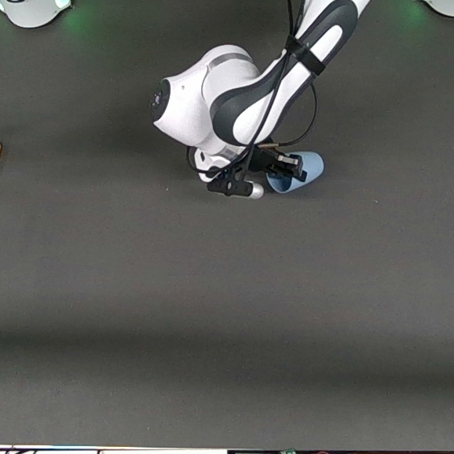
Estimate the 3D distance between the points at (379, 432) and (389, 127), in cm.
61.1
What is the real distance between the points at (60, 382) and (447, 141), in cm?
93.3
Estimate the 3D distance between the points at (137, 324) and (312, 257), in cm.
37.5
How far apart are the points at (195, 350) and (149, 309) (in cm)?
12.2
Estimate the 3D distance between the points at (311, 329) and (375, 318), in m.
0.125
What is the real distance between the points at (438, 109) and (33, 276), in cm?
94.1
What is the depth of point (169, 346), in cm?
99.7
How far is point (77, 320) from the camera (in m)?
1.017
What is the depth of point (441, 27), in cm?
121.8
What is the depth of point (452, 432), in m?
0.920
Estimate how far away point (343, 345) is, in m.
0.982
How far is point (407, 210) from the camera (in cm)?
106.6
